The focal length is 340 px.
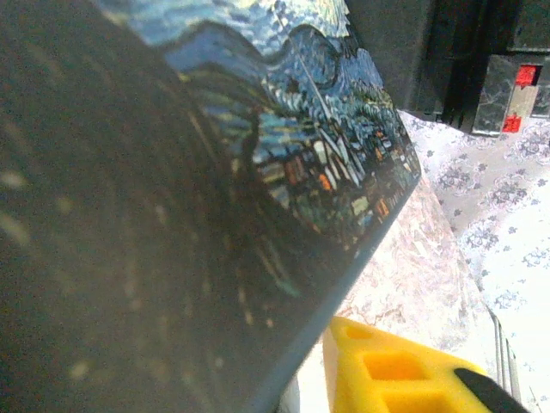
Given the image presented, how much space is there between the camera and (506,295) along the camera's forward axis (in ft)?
1.839

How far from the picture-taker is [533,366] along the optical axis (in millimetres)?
556

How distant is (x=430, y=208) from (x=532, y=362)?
333 millimetres

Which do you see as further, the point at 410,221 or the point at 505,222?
the point at 505,222

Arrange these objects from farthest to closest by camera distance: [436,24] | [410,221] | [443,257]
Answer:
1. [443,257]
2. [410,221]
3. [436,24]

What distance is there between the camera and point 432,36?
0.112m

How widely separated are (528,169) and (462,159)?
0.094 meters

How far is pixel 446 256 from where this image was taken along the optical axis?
0.452 metres

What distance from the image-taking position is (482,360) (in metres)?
0.405

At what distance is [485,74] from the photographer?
96 millimetres

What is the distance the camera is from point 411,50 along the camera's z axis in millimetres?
115

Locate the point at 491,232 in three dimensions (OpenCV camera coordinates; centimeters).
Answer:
(36.6, 4.4, 56.0)

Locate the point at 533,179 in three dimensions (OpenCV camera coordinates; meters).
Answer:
(0.405, -0.042, 0.520)

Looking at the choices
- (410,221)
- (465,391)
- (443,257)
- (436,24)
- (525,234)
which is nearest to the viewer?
(465,391)

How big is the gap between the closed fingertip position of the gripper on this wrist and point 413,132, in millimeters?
591

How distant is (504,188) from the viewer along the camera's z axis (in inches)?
21.32

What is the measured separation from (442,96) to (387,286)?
16.8cm

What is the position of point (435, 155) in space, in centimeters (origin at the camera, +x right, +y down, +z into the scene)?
(28.5, -9.0, 58.9)

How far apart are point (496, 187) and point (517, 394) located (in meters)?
0.307

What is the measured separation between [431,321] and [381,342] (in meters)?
0.272

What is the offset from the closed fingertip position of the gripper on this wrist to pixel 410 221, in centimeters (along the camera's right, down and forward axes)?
(15.1, -1.8, 28.2)

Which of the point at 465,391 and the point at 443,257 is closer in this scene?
the point at 465,391

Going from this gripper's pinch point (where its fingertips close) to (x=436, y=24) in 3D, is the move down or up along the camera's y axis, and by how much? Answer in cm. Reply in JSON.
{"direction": "up", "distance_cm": 9.5}

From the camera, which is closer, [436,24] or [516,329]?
[436,24]

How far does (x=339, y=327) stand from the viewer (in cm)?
8.1

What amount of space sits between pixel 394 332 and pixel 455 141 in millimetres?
450

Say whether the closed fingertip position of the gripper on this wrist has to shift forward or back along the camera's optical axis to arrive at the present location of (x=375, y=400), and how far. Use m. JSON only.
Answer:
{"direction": "back", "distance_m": 0.039}
